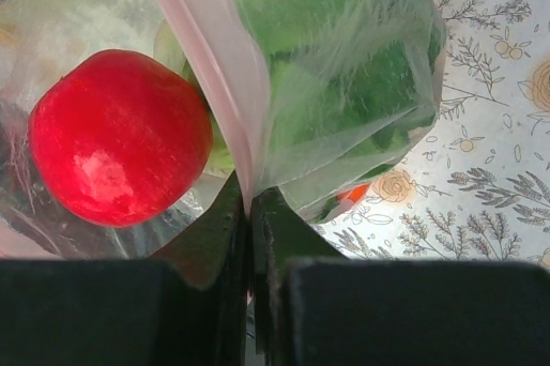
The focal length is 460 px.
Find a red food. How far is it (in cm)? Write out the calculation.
Location: (118, 121)
Endpoints: (60, 79), (179, 197)
Size in the image = √((179 - 60)² + (197 - 79)²) = 168 px
Real size ≈ 6.3 cm
Distance from the camera = focal length × real size / size in the image = 460 × 6.3 / 168 = 17.2 cm
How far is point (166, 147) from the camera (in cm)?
17.5
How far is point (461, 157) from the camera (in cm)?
35.5
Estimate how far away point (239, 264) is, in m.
0.072
